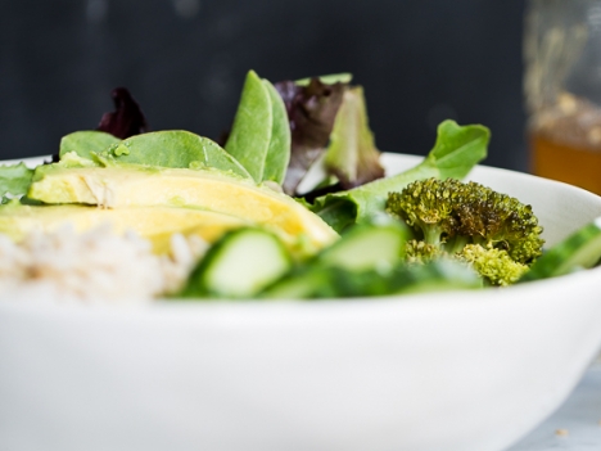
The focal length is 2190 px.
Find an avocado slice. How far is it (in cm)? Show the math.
Location: (180, 197)
Edge pixels: (36, 176), (331, 229)
Apparent size = √((331 - 36)² + (229 - 176)²) = 300 px
Physical size ≈ 6.9 cm
Depth = focal length · physical size / apparent size = 2190 · 6.9 / 300 = 50.4 cm
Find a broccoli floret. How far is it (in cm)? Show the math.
Location: (466, 217)
Edge pixels: (387, 199), (541, 237)
Apparent size = √((541 - 387)² + (237 - 199)²) = 159 px
Physical size ≈ 3.9 cm
Depth = focal length · physical size / apparent size = 2190 · 3.9 / 159 = 53.7 cm
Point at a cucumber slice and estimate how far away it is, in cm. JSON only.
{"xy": [577, 249], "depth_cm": 48.1}
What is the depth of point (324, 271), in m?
0.45
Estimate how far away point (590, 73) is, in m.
0.66
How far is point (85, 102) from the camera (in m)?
0.78
